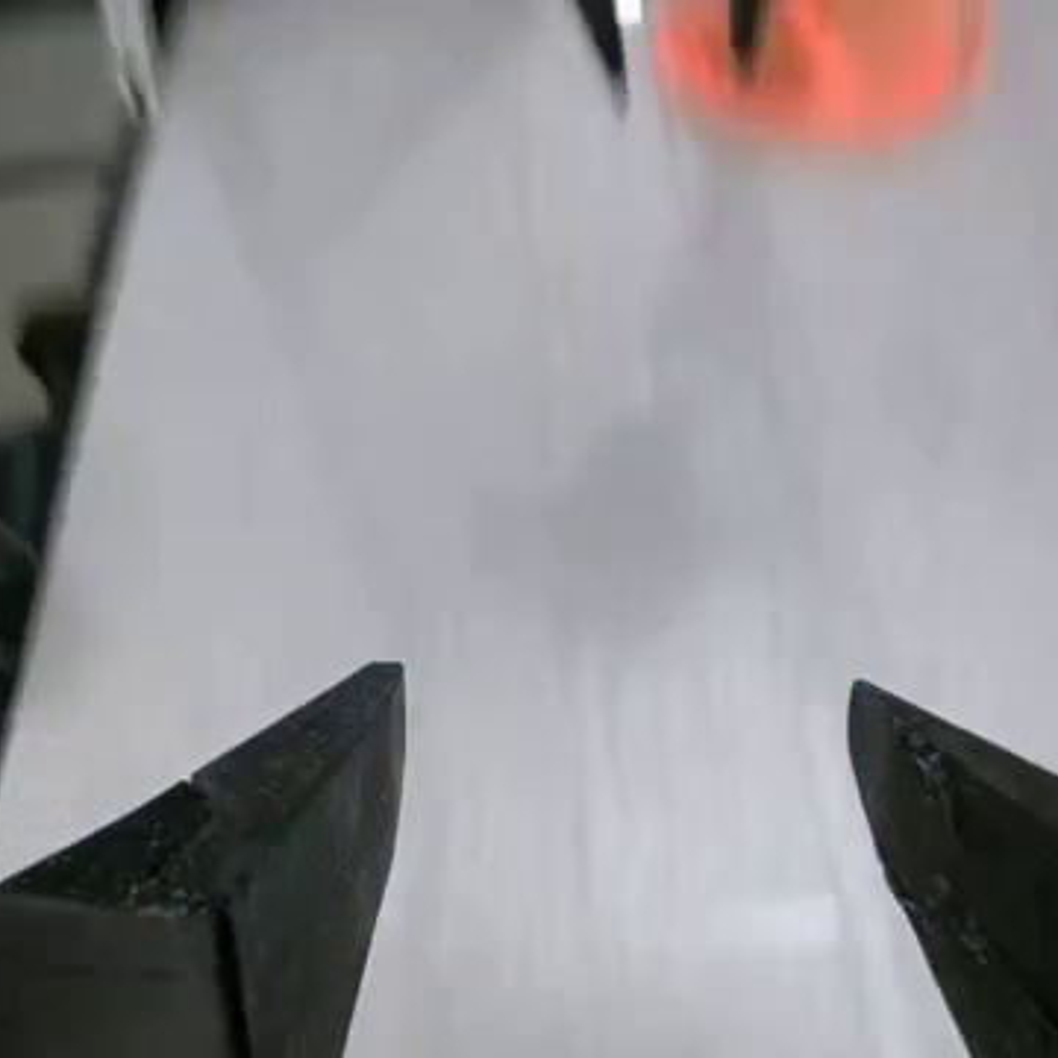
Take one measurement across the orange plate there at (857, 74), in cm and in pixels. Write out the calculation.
True size ≈ 14.2 cm
Opposite edges: (662, 74), (974, 74)
Size in pixels = 974 - 662 = 312 px
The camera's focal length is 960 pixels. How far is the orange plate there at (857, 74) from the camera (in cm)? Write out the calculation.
Depth = focal length * true size / size in pixels = 960 * 14.2 / 312 = 43.7 cm
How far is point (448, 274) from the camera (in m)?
0.40
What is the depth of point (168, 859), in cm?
6.4
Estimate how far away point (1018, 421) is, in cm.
33.8
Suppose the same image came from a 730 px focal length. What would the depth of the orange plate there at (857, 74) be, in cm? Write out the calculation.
Depth = focal length * true size / size in pixels = 730 * 14.2 / 312 = 33.2 cm
